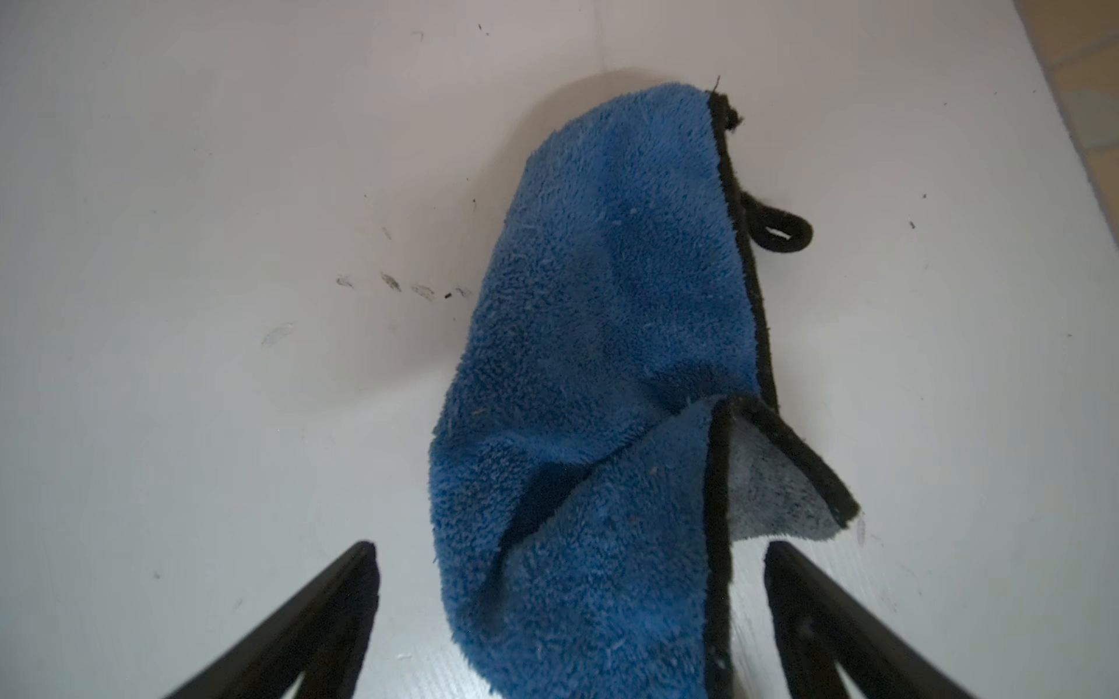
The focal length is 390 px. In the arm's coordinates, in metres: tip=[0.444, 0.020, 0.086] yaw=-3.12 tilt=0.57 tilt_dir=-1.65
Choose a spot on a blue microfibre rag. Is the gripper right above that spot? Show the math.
Blue microfibre rag: at (615, 449)
Where the gripper would land: (565, 531)
Gap right in the picture ≈ 0.017 m
Gap up in the picture ≈ 0.021 m
Picture right, in the arm's axes = (cos(yaw), sin(yaw)) = (cos(-3.12), sin(-3.12)) = (-1.000, -0.022)
Picture up, in the arm's axes = (-sin(yaw), cos(yaw)) = (0.022, -1.000)
Move = gap right × picture right + gap up × picture up = 0.017 × (-1.000, -0.022) + 0.021 × (0.022, -1.000) = (-0.017, -0.021) m
Target = tip + move = (0.444, 0.020) + (-0.017, -0.021) = (0.427, -0.001) m
Length of the move = √((-0.017)² + (-0.021)²) = 0.027 m
Lined up (within 0.02 m)? 0.027 ≥ 0.02, so no
